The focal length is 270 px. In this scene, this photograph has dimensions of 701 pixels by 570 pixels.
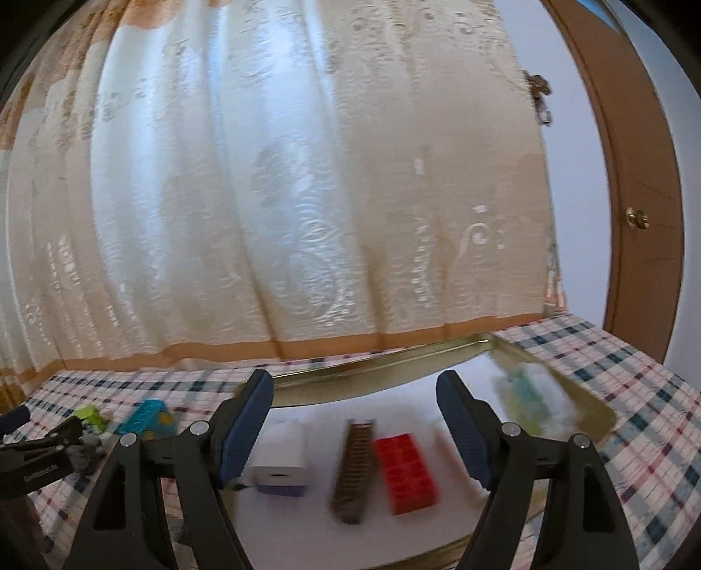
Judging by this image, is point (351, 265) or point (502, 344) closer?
point (502, 344)

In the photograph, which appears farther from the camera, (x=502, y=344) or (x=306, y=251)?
(x=306, y=251)

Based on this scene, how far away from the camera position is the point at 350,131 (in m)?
0.299

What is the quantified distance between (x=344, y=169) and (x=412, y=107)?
0.408ft

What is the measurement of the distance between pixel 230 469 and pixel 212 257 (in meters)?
0.312

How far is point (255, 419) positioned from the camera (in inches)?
3.42

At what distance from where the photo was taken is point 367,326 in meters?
0.371

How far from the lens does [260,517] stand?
0.456ft

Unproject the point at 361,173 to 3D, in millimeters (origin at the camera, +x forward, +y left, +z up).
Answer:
(314, -10, 163)

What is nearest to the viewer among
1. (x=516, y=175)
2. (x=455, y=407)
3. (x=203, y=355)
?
(x=455, y=407)

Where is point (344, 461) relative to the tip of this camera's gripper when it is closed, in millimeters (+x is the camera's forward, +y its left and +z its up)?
(49, 8, -83)

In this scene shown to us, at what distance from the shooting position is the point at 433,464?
178 mm

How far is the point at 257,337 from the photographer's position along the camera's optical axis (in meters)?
0.367

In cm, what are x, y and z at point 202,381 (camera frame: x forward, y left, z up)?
(33.3, 21.8, -11.5)

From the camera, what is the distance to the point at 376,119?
11.29 inches

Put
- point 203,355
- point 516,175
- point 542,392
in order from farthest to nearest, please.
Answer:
point 203,355 → point 516,175 → point 542,392

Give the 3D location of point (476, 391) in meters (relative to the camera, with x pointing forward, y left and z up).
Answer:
(0.252, -0.130, -0.094)

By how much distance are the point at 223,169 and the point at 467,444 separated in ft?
1.200

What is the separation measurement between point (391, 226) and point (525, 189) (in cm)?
21.6

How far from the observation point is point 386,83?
261 mm

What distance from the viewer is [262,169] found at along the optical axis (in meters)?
0.291

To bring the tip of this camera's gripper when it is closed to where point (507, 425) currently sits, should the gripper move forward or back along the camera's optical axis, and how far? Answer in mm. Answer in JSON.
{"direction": "back", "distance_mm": 60}

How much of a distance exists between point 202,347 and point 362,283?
10.70 inches

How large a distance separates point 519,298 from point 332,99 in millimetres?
408

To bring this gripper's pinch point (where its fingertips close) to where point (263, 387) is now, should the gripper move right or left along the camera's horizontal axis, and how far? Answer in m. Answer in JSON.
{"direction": "left", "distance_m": 0.036}

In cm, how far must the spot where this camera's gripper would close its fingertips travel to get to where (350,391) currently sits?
15.2
